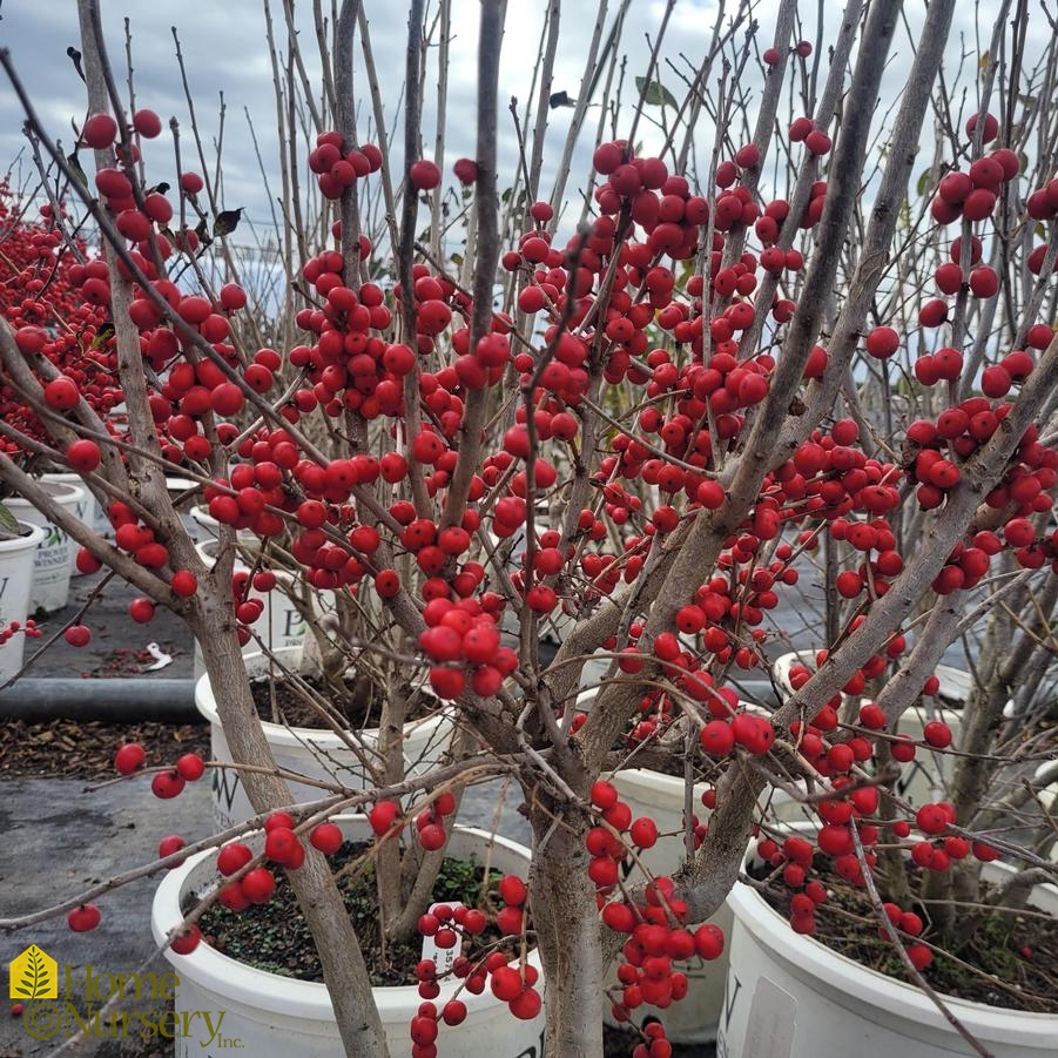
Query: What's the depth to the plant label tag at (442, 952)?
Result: 920 millimetres
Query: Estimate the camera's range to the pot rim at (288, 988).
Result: 830 millimetres
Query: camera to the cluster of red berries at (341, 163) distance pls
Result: 623 millimetres
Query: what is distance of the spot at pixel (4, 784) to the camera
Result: 1475 millimetres
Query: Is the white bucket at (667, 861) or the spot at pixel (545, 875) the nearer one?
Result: The spot at pixel (545, 875)
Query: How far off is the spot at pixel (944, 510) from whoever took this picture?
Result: 669 millimetres
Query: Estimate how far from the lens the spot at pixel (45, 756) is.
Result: 1553 millimetres
